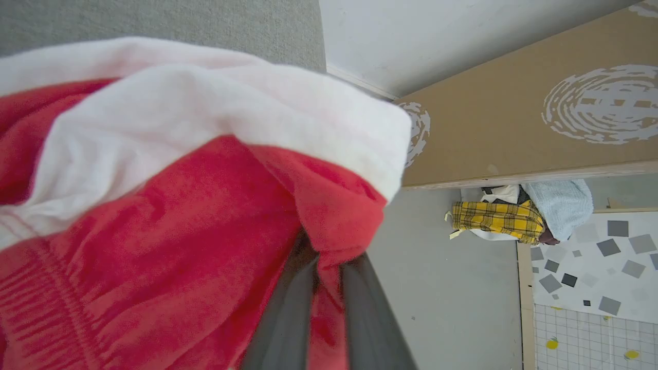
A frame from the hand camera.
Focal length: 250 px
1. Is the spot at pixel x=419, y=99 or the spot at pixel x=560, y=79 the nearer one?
The spot at pixel x=560, y=79.
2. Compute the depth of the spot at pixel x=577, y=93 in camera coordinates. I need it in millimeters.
481 mm.
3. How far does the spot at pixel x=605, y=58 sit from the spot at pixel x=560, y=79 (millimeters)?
83 mm.
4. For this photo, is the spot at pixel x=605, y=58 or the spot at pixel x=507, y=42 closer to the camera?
The spot at pixel x=605, y=58.
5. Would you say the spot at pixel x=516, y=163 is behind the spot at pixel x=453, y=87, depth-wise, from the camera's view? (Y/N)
N.
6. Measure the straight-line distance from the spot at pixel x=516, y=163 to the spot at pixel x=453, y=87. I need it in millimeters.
263 mm.
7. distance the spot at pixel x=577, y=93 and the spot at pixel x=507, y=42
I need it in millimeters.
256 mm.
